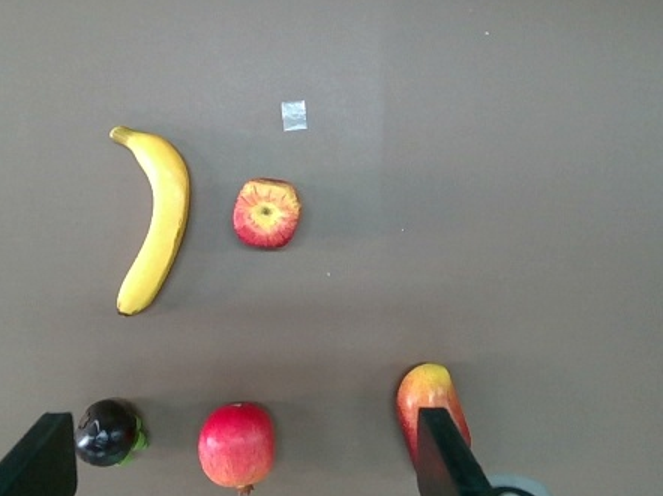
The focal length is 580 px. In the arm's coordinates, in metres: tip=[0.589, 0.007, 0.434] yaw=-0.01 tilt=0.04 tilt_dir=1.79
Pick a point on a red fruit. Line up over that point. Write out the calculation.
Red fruit: pixel (237, 438)
Spot straight below the gripper: (281, 243)
Offset right in the picture ≈ -0.044 m
Offset up in the picture ≈ -0.177 m
Picture right, in the arm's axes = (cos(yaw), sin(yaw)) = (cos(-0.01), sin(-0.01)) = (1.000, -0.010)
Picture up, in the arm's axes = (-sin(yaw), cos(yaw)) = (0.010, 1.000)
Move = offset right × picture right + offset up × picture up = -0.044 × (1.000, -0.010) + (-0.177) × (0.010, 1.000) = (-0.046, -0.177) m
Goal = tip + move = (0.589, 0.007) + (-0.046, -0.177) = (0.543, -0.170) m
Distance to move = √((-0.046)² + (-0.177)²) = 0.183 m
Lined up before moving (within 0.02 m)? 0.183 ≥ 0.02, so no
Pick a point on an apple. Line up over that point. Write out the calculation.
Apple: pixel (267, 212)
Spot straight below the gripper: (281, 243)
Offset right in the picture ≈ -0.010 m
Offset up in the picture ≈ 0.037 m
Picture right, in the arm's axes = (cos(yaw), sin(yaw)) = (cos(-0.01), sin(-0.01)) = (1.000, -0.010)
Picture up, in the arm's axes = (-sin(yaw), cos(yaw)) = (0.010, 1.000)
Move = offset right × picture right + offset up × picture up = -0.010 × (1.000, -0.010) + 0.037 × (0.010, 1.000) = (-0.010, 0.037) m
Goal = tip + move = (0.589, 0.007) + (-0.010, 0.037) = (0.579, 0.044) m
Distance to move = √((-0.010)² + 0.037²) = 0.038 m
Lined up before moving (within 0.02 m)? 0.038 ≥ 0.02, so no
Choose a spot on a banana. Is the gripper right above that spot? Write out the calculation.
Banana: pixel (164, 167)
Spot straight below the gripper: (281, 243)
Offset right in the picture ≈ -0.113 m
Offset up in the picture ≈ 0.082 m
Picture right, in the arm's axes = (cos(yaw), sin(yaw)) = (cos(-0.01), sin(-0.01)) = (1.000, -0.010)
Picture up, in the arm's axes = (-sin(yaw), cos(yaw)) = (0.010, 1.000)
Move = offset right × picture right + offset up × picture up = -0.113 × (1.000, -0.010) + 0.082 × (0.010, 1.000) = (-0.112, 0.083) m
Goal = tip + move = (0.589, 0.007) + (-0.112, 0.083) = (0.477, 0.090) m
Distance to move = √((-0.112)² + 0.083²) = 0.139 m
Lined up (within 0.02 m)? 0.139 ≥ 0.02, so no
